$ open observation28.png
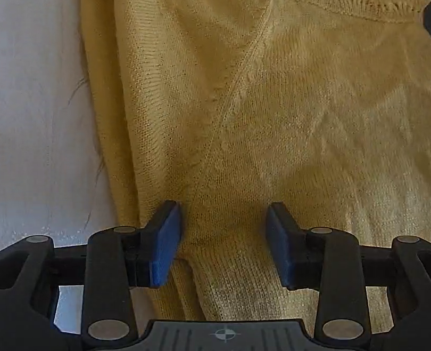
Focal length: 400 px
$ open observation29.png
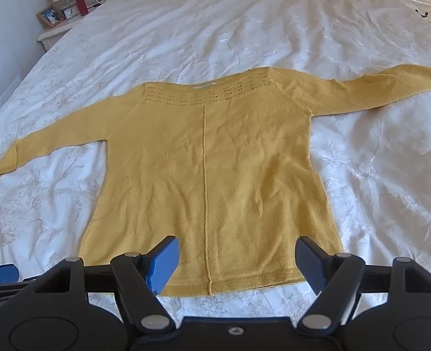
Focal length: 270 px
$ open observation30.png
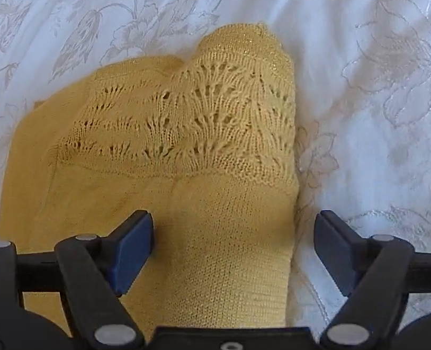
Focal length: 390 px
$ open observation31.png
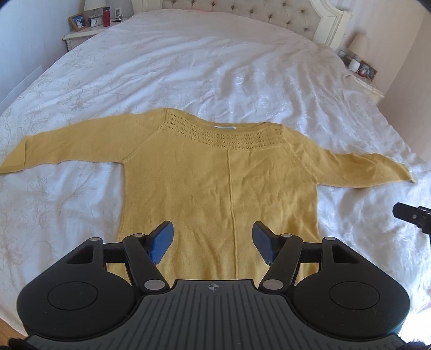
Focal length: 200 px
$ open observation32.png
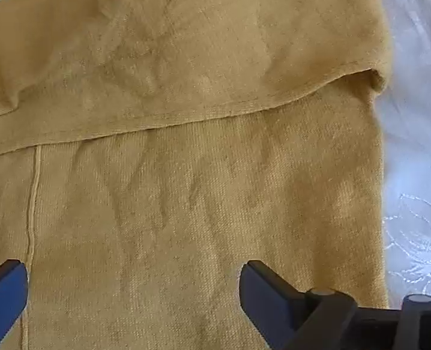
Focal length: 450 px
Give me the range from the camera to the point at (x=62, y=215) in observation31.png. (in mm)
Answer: 294 mm
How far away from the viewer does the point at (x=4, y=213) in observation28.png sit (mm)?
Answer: 138 mm
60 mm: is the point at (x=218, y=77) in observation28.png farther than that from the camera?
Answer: yes
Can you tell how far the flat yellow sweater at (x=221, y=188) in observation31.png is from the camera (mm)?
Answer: 383 mm
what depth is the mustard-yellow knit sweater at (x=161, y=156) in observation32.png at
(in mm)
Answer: 246 mm
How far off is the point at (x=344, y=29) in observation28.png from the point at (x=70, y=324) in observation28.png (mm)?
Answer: 177 mm
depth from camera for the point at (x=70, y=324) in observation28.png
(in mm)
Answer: 131 mm
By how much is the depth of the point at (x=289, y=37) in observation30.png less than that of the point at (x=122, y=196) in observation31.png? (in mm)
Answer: 164 mm
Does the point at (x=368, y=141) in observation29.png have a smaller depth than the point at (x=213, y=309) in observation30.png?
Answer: no
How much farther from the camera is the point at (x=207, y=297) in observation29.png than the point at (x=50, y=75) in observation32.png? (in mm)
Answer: 56 mm
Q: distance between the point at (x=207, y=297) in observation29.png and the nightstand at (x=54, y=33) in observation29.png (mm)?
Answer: 1997 mm
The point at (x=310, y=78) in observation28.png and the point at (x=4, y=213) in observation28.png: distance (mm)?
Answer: 139 mm
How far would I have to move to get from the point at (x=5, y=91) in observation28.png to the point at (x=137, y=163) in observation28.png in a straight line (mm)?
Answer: 68 mm
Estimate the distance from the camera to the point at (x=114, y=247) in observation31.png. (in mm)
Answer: 86 mm
